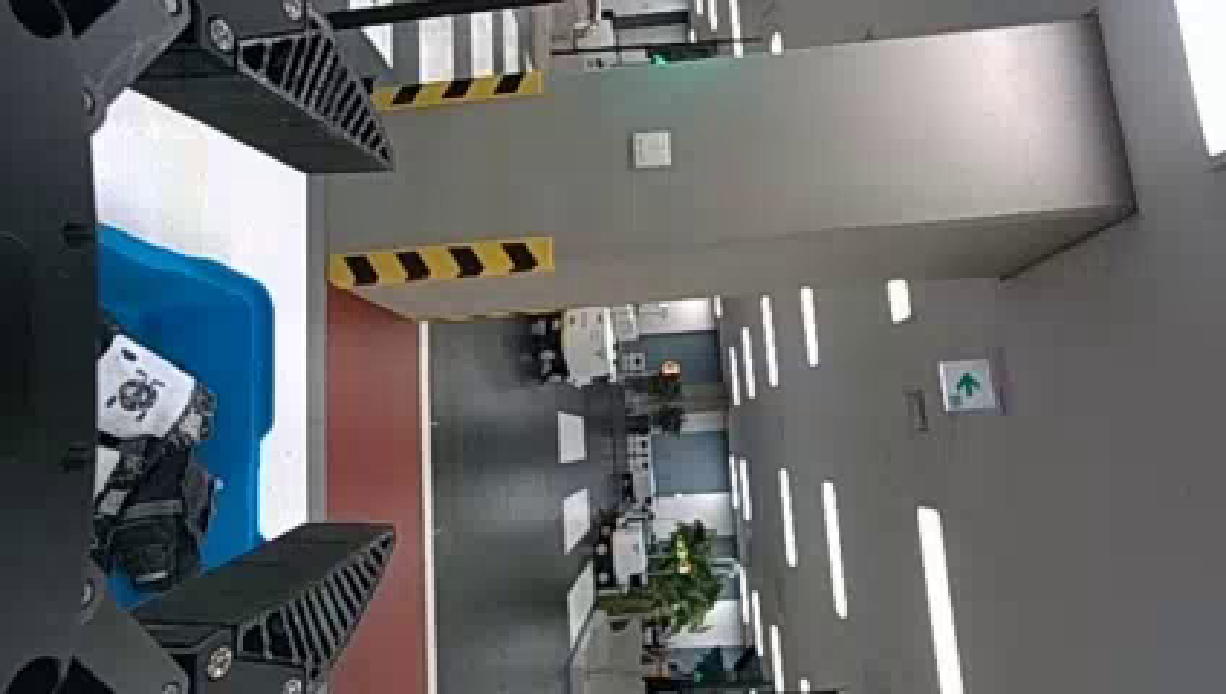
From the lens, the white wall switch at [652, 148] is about 2.15 metres away.
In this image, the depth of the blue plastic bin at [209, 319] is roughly 0.49 metres.
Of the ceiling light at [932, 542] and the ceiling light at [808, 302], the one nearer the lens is the ceiling light at [932, 542].
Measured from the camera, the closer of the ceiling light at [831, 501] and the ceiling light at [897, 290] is the ceiling light at [897, 290].
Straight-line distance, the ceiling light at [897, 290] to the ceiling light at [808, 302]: 2.47 metres.
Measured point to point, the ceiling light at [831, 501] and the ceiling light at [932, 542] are 2.36 metres apart.
